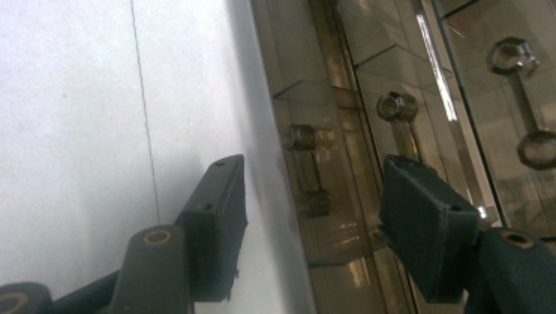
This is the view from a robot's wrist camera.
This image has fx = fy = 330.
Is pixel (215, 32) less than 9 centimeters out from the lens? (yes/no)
no

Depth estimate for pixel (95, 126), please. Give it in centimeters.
approx. 9.4 centimeters

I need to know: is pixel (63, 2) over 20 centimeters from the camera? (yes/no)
no

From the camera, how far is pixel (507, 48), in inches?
approx. 3.2 inches

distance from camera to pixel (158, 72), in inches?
approx. 4.4 inches

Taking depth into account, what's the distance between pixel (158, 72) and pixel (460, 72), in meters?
approx. 0.097 meters

